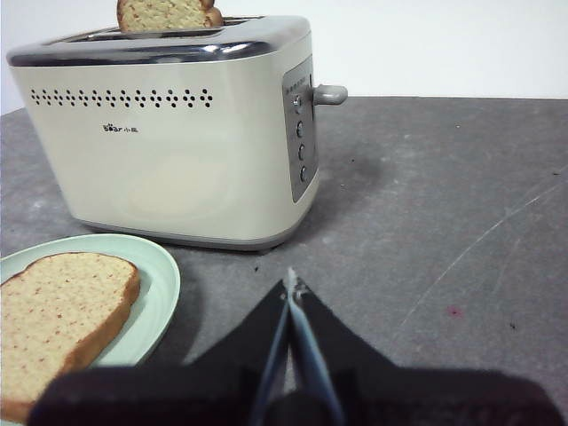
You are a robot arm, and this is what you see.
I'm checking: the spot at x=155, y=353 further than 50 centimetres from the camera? no
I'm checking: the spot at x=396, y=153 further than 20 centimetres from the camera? yes
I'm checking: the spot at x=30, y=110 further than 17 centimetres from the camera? yes
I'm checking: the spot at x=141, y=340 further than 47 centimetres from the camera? no
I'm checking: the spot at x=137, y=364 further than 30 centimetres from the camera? no
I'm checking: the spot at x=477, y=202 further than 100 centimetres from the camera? no
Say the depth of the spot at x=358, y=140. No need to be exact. 57 centimetres
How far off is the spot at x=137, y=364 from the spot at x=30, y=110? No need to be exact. 23 centimetres
